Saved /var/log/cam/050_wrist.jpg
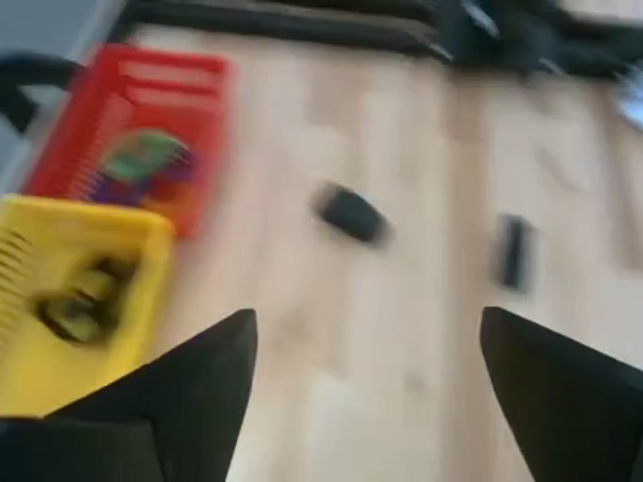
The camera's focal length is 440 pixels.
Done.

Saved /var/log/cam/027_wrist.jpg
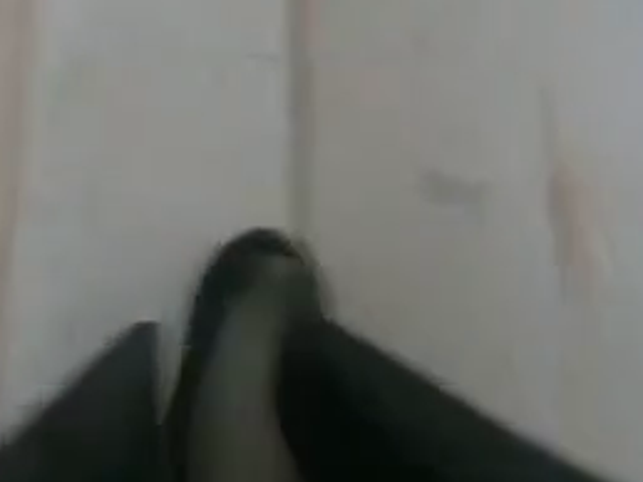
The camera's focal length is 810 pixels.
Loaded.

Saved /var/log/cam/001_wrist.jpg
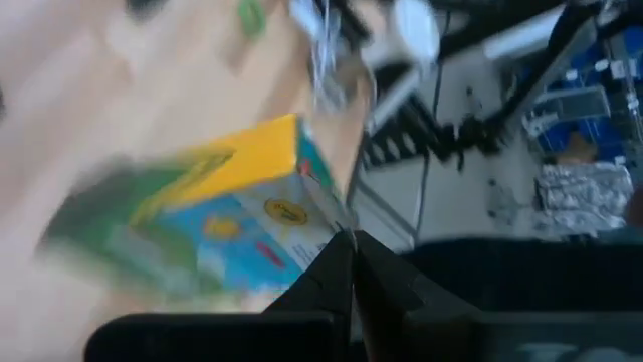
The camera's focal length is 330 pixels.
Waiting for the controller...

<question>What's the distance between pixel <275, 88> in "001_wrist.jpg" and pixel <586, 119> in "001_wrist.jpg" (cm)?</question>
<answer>436 cm</answer>
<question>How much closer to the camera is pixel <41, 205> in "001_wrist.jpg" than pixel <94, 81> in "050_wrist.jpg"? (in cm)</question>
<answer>10 cm</answer>
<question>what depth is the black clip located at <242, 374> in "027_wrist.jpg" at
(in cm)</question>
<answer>12 cm</answer>
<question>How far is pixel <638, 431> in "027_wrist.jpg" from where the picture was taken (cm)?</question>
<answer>14 cm</answer>
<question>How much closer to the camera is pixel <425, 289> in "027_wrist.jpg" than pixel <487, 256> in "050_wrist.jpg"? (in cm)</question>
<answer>21 cm</answer>
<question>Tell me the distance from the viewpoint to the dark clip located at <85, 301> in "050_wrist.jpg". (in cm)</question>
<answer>30 cm</answer>
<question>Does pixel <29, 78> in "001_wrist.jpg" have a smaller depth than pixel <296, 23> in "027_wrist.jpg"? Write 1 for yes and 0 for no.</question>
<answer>0</answer>
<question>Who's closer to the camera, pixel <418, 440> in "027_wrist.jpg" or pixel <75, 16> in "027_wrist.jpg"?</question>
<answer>pixel <418, 440> in "027_wrist.jpg"</answer>
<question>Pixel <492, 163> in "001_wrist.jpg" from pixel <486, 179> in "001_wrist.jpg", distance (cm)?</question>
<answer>34 cm</answer>
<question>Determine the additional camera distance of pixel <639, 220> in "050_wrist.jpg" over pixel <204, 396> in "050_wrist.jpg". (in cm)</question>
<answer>29 cm</answer>
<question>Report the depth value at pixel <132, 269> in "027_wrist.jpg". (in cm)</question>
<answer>12 cm</answer>
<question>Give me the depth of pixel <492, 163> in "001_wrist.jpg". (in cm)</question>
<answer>377 cm</answer>
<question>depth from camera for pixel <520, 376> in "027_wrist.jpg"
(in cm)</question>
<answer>14 cm</answer>
